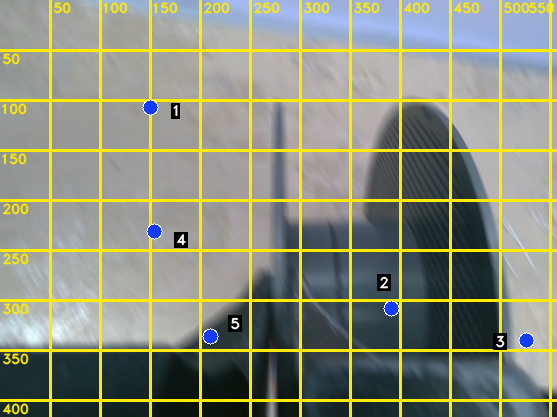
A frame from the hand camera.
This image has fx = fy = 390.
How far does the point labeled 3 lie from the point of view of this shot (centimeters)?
46.2
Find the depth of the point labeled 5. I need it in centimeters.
8.3
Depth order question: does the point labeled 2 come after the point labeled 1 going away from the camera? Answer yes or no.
No
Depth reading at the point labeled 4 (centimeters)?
38.7
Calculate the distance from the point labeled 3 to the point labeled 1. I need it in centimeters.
52.7
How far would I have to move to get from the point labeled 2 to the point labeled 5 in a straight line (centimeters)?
9.4
